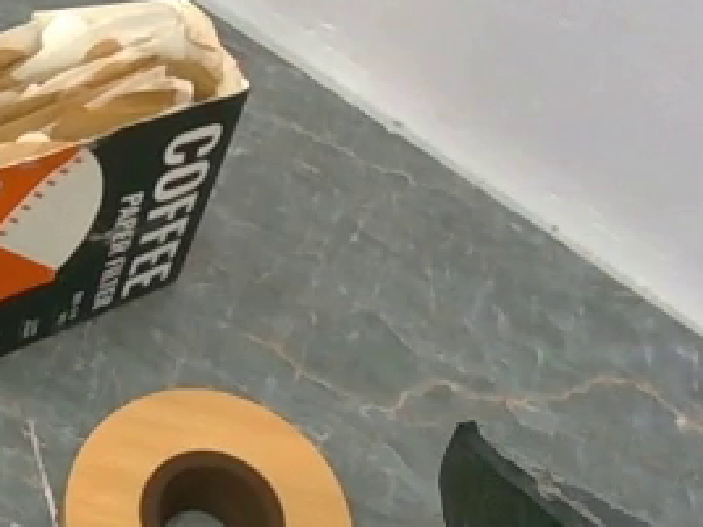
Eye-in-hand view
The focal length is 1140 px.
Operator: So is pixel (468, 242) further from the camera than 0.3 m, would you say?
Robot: yep
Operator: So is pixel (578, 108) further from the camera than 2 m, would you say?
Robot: nope
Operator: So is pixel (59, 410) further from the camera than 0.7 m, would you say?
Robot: nope
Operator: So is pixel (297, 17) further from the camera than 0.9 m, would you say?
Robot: nope
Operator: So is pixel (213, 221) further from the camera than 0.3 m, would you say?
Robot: yep
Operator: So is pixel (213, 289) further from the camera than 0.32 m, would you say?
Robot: yep
